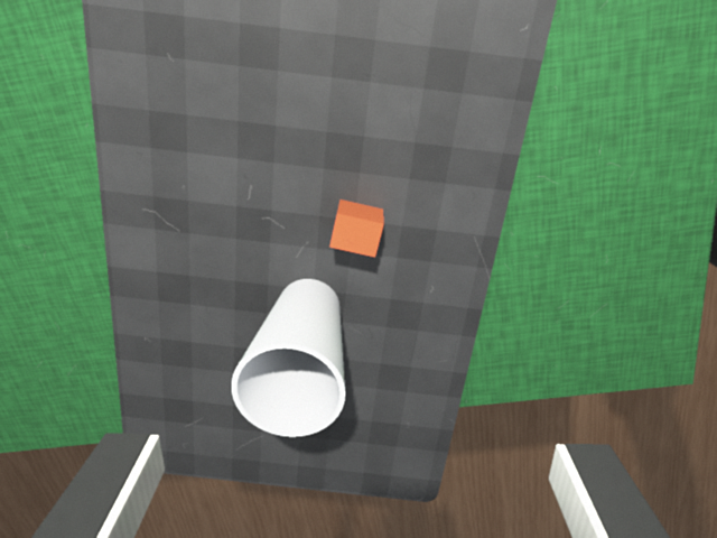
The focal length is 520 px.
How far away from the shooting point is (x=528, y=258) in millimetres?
386

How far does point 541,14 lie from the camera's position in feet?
1.043

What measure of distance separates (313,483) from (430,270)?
0.778ft

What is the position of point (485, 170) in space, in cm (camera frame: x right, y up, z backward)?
(8.7, 6.7, -35.8)

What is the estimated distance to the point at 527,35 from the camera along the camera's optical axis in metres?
0.323

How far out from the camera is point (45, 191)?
0.377 meters

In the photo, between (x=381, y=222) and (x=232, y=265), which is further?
(x=232, y=265)

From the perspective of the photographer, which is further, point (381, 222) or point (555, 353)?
point (555, 353)

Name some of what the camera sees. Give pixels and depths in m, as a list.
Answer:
- block [357,228]: 0.345 m
- cup [291,374]: 0.366 m

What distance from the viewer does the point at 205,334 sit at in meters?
0.420

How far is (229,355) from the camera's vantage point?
1.404 feet

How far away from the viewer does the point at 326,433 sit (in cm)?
45.8

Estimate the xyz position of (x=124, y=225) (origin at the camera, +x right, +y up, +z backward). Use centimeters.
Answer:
(-17.1, 3.2, -38.4)

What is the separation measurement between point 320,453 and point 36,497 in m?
1.832

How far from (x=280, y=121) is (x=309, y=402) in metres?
0.187

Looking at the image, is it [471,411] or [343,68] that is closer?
[343,68]

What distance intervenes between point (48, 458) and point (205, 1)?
187.0 cm

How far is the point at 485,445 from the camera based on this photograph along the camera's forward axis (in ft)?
5.415
